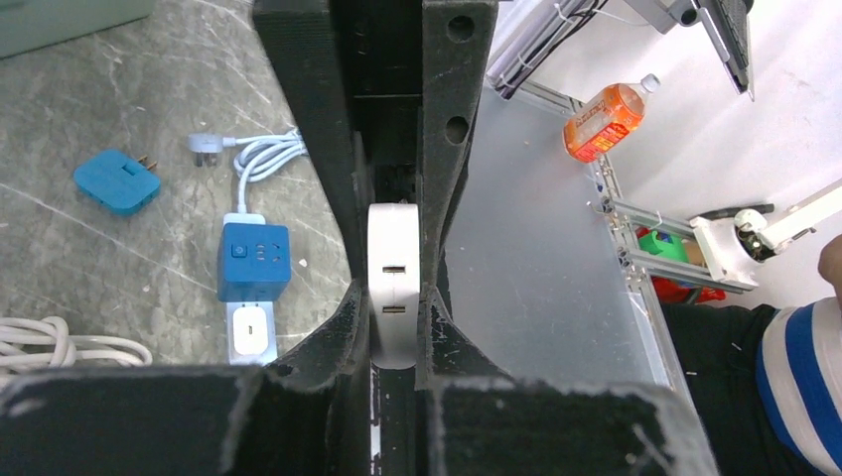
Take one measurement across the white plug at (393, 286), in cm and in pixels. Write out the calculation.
Real span ≈ 1.6 cm
Opposite edges: (368, 286), (419, 286)
Apparent span = 419 − 368 = 51 px
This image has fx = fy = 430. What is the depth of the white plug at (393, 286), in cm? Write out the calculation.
Distance = focal length × real span / apparent span = 430 × 1.6 / 51 = 13.5 cm
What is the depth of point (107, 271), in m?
0.41
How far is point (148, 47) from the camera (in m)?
0.55
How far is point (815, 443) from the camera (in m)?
0.78
